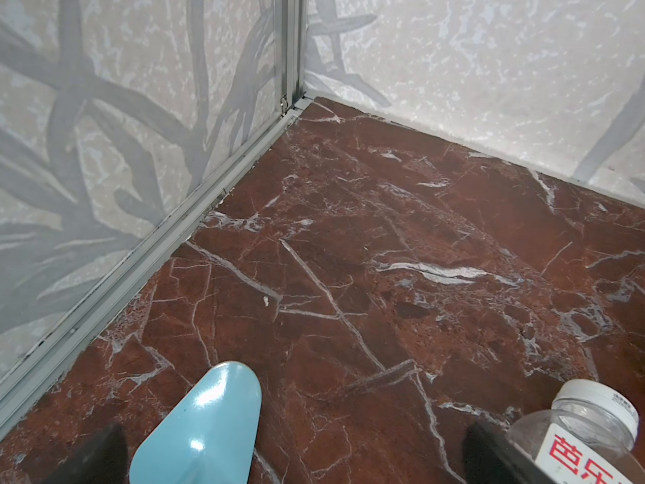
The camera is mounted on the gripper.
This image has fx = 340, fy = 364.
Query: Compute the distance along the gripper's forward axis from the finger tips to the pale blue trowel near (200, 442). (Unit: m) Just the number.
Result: 0.081
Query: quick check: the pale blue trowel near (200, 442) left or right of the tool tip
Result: left
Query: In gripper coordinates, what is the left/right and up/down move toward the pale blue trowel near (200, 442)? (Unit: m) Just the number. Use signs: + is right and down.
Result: (-0.059, 0.110)
